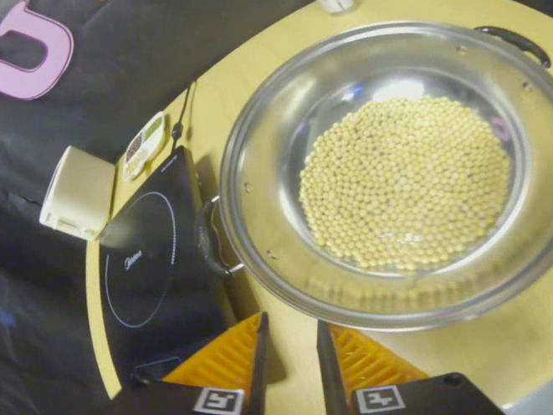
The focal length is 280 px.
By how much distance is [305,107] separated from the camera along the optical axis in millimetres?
260

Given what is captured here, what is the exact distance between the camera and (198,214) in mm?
280

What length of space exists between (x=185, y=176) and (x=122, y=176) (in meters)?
0.409

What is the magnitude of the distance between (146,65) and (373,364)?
699 millimetres

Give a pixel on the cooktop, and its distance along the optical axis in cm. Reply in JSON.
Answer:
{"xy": [146, 269], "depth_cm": 29.4}

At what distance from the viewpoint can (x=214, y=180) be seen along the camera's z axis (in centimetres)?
37.6

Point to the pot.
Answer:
(405,169)

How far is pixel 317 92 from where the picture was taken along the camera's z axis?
25.2 centimetres

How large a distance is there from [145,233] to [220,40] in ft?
1.679

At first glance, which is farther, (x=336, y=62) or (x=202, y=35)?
(x=202, y=35)

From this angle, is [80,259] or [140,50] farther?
[80,259]

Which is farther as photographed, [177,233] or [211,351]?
[177,233]

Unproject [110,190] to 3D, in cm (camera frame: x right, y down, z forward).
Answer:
(-44.0, -5.2, 60.9)

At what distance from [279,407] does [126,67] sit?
2.459 feet

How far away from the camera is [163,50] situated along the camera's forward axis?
47.4 cm

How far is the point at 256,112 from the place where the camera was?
0.825 ft

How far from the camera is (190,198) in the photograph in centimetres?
29.8

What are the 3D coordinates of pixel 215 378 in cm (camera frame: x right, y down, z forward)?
(-2.5, 7.6, 8.3)

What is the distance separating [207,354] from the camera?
0.332ft
